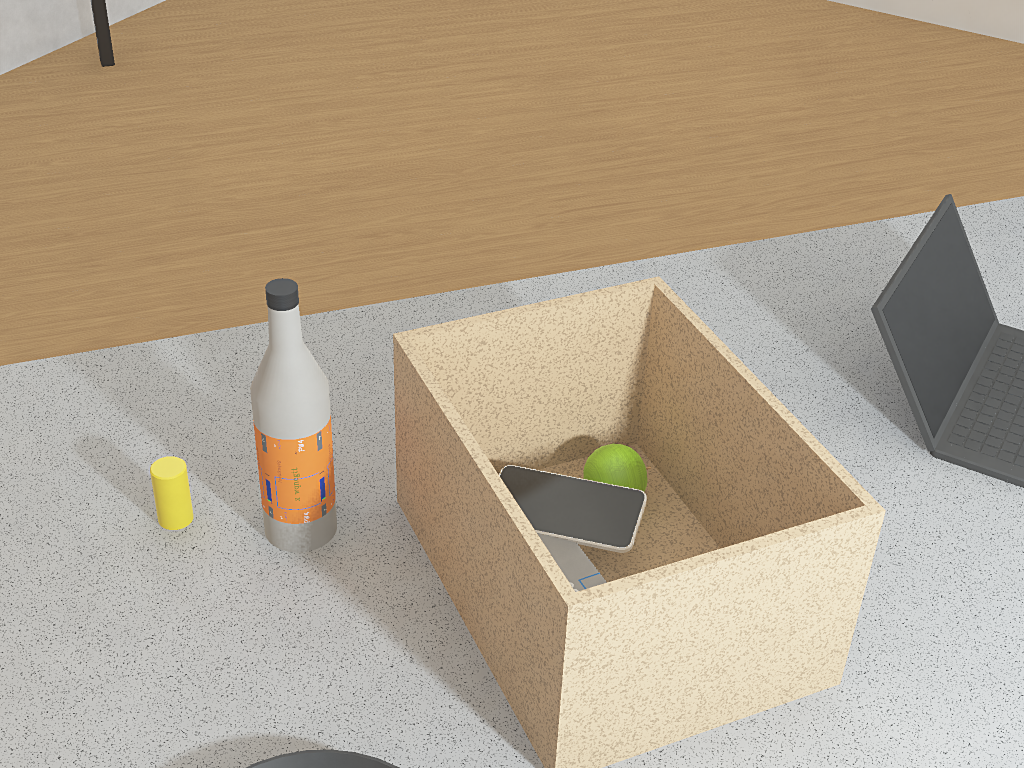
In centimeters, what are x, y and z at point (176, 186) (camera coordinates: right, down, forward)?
(-82.7, -48.7, 335.8)

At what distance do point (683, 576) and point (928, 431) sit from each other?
1.904 ft

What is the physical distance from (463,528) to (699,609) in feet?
0.823

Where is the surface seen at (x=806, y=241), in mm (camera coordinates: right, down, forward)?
(423, -204, 1955)

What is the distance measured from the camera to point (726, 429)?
1.362 m

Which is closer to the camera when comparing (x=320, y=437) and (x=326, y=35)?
(x=320, y=437)

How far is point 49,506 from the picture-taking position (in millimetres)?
1453

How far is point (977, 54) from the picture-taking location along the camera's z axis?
4191 mm

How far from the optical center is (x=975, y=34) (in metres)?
4.321

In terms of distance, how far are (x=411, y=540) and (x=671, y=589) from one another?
40.5 cm

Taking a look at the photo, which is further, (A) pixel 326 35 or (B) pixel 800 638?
(A) pixel 326 35

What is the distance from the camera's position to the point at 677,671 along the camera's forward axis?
3.831ft

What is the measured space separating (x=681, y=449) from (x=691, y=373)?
10.1 cm

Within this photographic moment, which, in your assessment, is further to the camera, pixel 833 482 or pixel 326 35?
pixel 326 35

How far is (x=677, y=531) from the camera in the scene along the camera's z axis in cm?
145.0

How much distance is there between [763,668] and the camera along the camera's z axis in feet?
4.004

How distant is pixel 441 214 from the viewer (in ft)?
10.793

